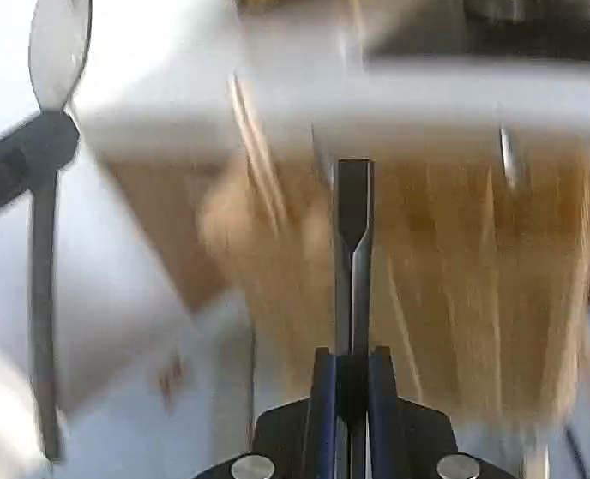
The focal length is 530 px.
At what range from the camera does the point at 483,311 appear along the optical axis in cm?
21.5

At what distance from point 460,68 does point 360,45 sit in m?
0.132

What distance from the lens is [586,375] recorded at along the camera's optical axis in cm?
27.2

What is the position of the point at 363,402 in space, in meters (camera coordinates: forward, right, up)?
(0.118, 0.015, -0.038)

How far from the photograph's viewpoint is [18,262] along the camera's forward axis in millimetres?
542

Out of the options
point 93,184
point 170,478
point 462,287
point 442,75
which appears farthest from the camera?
point 93,184

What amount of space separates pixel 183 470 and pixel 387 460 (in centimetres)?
27.4

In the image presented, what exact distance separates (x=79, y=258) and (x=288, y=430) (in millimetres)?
586

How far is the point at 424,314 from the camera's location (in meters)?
0.228

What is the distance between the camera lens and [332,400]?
0.099m

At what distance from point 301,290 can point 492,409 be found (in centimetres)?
12.7

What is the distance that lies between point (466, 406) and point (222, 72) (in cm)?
42.1

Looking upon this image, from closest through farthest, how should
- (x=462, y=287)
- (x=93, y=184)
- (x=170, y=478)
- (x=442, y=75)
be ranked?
(x=462, y=287) < (x=170, y=478) < (x=442, y=75) < (x=93, y=184)

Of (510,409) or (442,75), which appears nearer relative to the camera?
(510,409)

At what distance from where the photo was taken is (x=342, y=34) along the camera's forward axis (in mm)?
540

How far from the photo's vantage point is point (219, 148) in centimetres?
49.0

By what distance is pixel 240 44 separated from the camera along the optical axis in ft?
2.012

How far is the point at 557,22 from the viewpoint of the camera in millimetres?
430

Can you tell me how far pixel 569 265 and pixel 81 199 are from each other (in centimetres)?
56.5

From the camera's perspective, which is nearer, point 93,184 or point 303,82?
point 303,82

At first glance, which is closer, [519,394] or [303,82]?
[519,394]

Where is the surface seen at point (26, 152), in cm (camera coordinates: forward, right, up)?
(12.7, -7.2, 2.3)

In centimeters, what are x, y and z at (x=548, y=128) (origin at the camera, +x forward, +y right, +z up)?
(31.0, 16.4, 7.4)
